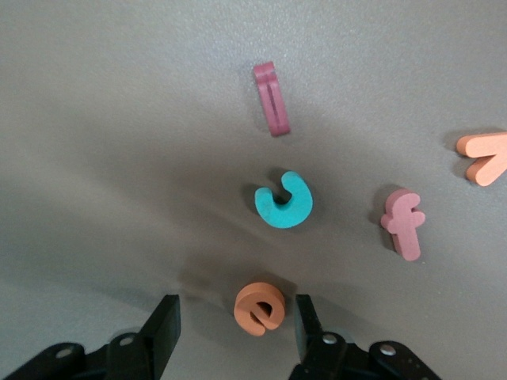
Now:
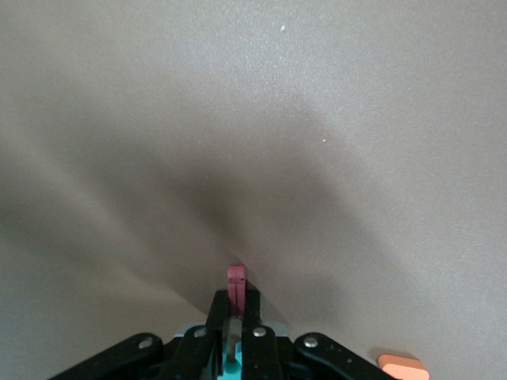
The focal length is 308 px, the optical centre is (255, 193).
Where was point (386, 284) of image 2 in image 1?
[438, 35]
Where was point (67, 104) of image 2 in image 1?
out of view
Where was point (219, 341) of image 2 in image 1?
on the gripper
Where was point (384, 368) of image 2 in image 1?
[467, 145]
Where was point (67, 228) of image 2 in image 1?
[54, 94]
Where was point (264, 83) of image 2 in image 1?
out of view
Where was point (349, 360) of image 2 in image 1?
on the gripper
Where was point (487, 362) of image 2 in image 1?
out of view
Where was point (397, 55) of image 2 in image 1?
out of view
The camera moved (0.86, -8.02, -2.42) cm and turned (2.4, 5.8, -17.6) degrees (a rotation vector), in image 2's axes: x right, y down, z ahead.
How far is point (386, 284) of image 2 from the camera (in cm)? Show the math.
In image 1: (438, 35)
Lens distortion: small
With the camera's turn undone = (438, 35) rotated by (-2.4, -5.8, 17.6) degrees = (430, 112)
Disparity in y = 112 - 284 = -172 px
Pixels from centre = 112 - 193 = -81 px
Depth = (focal length × move down - pixels from centre × move ahead) / disparity = (308 × (-8.02) - (-81) × (-2.42)) / (-172) = (-2470.16 - 196.02) / (-172) = -2666.18 / (-172) = 15.5 cm
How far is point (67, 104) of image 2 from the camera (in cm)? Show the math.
In image 1: out of view, so can't triangulate
Estimated depth ≈ 13.3 cm
